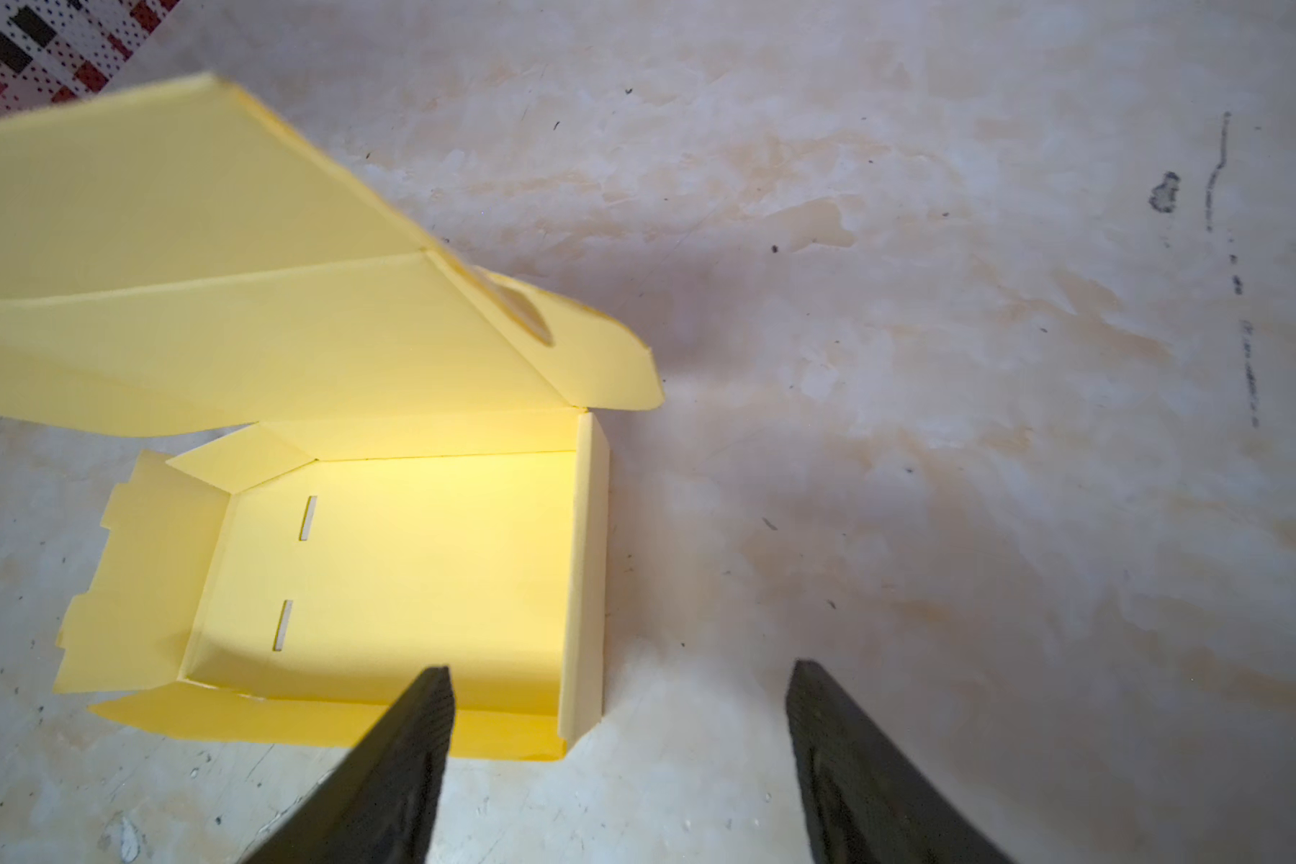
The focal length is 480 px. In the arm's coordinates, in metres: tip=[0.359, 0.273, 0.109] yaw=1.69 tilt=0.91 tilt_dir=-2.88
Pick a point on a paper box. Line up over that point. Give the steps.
Paper box: pixel (170, 277)
Where the gripper would land: (656, 684)
Error right in the image ≈ -0.080 m
Error up in the image ≈ 0.068 m
Image right, in the arm's axes = (cos(yaw), sin(yaw)) = (cos(1.69), sin(1.69)) = (-0.119, 0.993)
Image up, in the arm's axes = (-sin(yaw), cos(yaw)) = (-0.993, -0.119)
Move = error right × image right + error up × image up = -0.080 × (-0.119, 0.993) + 0.068 × (-0.993, -0.119) = (-0.058, -0.088) m
Goal = tip + move = (0.359, 0.273) + (-0.058, -0.088) = (0.301, 0.185) m
Length of the move = √((-0.058)² + (-0.088)²) = 0.105 m
Lined up before the move (within 0.02 m)? 0.105 ≥ 0.02, so no
